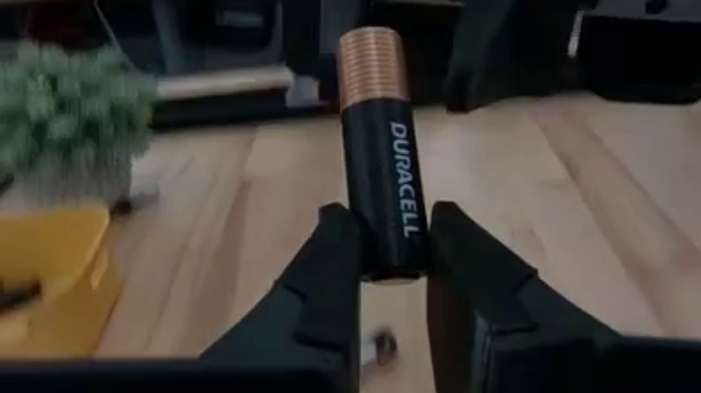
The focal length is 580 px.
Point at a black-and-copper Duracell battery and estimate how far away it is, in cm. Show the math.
Position in the image: (379, 142)
Edges: (346, 158), (416, 148)
Span in pixels = sqrt((416 - 346)^2 + (158 - 148)^2) = 71 px
True span ≈ 1.3 cm
Depth = focal length * true span / span in pixels = 580 * 1.3 / 71 = 10.6 cm
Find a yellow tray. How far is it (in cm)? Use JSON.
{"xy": [46, 245], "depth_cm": 40.3}
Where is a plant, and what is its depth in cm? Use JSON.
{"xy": [61, 107], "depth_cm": 43.6}
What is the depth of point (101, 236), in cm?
36.0
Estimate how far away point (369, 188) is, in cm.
10.0
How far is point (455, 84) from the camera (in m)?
0.122
